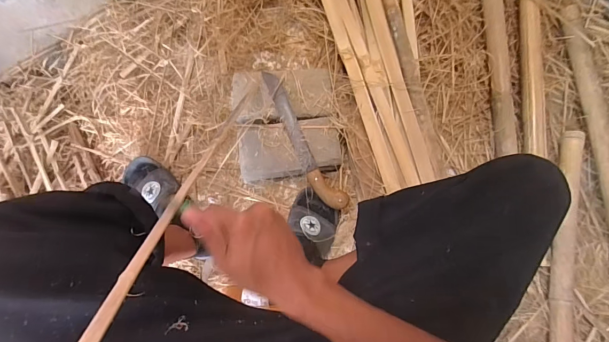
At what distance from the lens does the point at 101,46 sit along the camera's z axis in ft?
2.56

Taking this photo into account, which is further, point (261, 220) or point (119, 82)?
point (119, 82)

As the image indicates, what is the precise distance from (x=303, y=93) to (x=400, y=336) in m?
0.53

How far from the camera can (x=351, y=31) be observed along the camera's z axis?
748 millimetres

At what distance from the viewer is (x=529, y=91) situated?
0.77 meters

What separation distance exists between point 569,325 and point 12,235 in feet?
2.94

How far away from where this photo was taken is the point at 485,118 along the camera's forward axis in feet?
2.60

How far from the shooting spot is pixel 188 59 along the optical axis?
2.624ft

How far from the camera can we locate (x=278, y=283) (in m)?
0.31

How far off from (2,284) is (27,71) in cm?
68.5

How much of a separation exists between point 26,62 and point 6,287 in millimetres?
695

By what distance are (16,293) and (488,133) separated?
84.3 cm

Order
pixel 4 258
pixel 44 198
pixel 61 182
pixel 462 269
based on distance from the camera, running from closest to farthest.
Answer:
pixel 4 258, pixel 44 198, pixel 462 269, pixel 61 182

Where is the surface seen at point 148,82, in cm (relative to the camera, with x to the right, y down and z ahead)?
(-34.7, -19.7, 77.6)

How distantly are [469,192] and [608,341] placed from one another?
0.57 m

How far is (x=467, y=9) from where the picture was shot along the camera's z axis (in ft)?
2.67

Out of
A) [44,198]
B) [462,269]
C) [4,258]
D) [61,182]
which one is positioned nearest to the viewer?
[4,258]

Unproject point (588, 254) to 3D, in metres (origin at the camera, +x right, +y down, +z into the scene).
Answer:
(0.608, 0.180, 0.752)

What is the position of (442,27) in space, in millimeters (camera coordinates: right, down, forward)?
(311, -323, 793)

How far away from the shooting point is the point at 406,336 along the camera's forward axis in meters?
0.32

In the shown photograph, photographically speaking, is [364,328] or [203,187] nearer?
[364,328]

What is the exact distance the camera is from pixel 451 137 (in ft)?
2.56

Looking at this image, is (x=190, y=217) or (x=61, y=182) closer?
(x=190, y=217)
